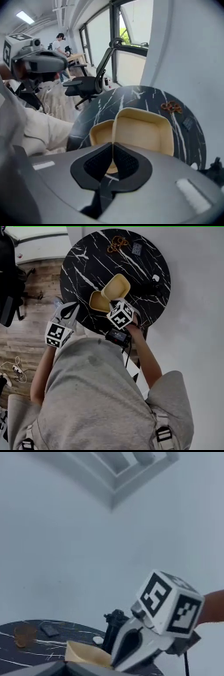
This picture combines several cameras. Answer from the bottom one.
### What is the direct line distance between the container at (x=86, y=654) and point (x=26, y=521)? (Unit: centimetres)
63.1 centimetres

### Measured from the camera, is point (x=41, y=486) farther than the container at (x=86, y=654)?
yes

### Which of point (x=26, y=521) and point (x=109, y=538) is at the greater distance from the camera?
point (x=109, y=538)

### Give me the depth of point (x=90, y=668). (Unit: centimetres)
8.0 centimetres

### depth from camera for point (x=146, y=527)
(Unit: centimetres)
100.4 centimetres

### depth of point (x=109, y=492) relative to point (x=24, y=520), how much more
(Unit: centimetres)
59.5 centimetres

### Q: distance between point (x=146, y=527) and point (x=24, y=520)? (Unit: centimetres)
78.8 centimetres

